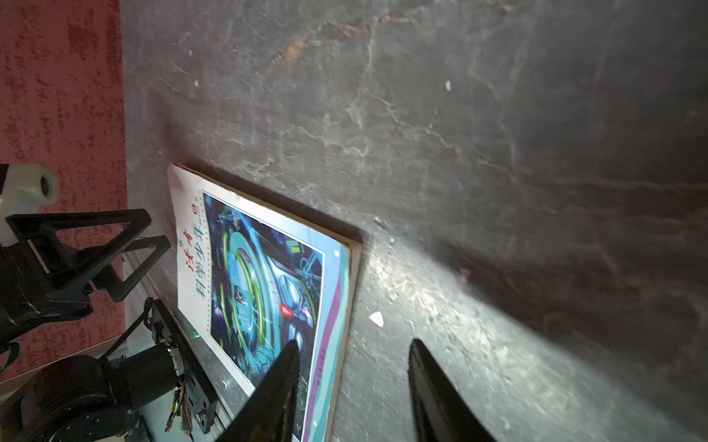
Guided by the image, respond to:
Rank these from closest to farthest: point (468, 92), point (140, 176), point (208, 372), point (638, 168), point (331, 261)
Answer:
point (638, 168)
point (468, 92)
point (331, 261)
point (208, 372)
point (140, 176)

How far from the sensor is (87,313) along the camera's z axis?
25.4 centimetres

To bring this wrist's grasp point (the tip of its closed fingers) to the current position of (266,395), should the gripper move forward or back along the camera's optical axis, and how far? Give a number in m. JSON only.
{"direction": "back", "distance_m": 0.027}

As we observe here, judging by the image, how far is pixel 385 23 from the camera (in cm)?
12.3

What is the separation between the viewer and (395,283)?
0.137 metres

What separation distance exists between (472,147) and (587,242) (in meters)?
0.051

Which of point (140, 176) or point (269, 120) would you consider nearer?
point (269, 120)

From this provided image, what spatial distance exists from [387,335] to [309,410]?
0.335 feet

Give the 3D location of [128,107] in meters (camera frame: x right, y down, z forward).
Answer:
(-0.344, -0.157, 0.385)

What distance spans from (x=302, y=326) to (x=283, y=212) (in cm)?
8.0

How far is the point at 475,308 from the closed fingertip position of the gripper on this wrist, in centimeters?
6.2

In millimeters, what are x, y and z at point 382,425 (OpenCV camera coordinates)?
(21, 123, 155)

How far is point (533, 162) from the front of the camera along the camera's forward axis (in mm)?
94

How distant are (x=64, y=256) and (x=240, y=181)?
0.139m

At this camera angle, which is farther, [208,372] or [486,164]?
[208,372]

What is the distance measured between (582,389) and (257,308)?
0.693ft

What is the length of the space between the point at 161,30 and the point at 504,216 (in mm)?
382

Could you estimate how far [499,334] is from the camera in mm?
108

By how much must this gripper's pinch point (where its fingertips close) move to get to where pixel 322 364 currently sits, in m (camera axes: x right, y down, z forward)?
(-0.018, 0.048, 0.080)

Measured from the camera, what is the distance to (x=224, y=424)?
30.7 cm

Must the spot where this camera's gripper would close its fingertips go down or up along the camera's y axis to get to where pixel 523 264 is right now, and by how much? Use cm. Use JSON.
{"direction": "up", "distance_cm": 3.2}

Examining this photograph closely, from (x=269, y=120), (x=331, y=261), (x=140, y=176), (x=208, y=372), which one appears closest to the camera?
(x=331, y=261)

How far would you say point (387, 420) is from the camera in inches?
5.99

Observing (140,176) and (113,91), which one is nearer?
(140,176)

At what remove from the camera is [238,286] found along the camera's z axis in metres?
0.233

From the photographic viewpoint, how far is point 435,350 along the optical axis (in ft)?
0.418

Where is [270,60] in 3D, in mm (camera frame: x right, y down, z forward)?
(-56, -103, 176)
